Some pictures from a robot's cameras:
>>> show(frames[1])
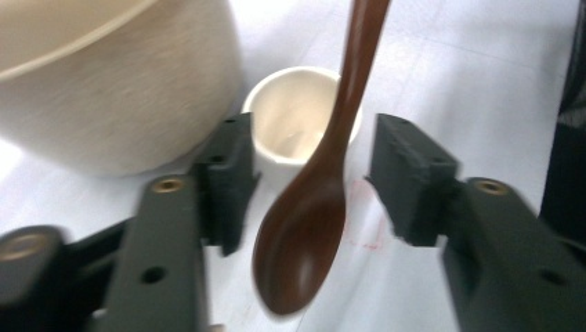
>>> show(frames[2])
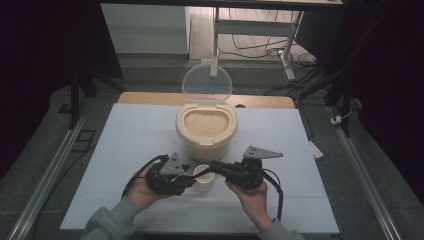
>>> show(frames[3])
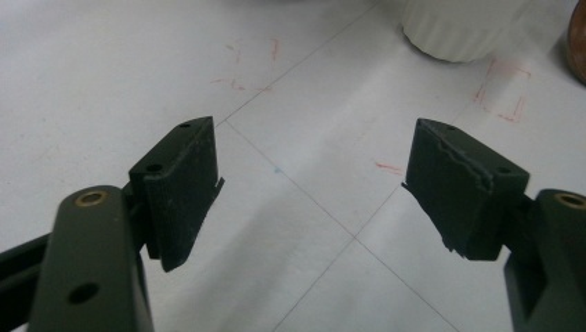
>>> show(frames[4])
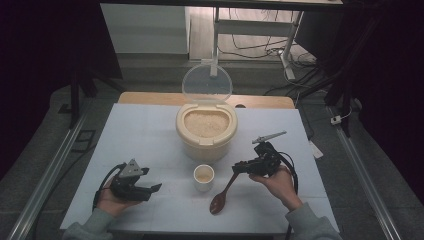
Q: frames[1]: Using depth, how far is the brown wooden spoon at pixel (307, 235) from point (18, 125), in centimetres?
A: 14.9 cm.
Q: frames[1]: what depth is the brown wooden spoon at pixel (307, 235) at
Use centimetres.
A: 10.9 cm.
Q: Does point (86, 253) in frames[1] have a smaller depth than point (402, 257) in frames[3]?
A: Yes.
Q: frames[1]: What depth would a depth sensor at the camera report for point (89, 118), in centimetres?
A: 15.0 cm.
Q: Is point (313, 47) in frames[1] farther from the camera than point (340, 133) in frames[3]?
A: Yes.
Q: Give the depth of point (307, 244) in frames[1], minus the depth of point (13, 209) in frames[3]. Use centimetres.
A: -3.0 cm.
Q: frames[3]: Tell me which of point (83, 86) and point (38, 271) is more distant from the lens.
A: Point (83, 86).
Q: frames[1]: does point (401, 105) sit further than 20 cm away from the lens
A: Yes.
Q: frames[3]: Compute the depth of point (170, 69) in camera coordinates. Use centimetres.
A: 18.1 cm.
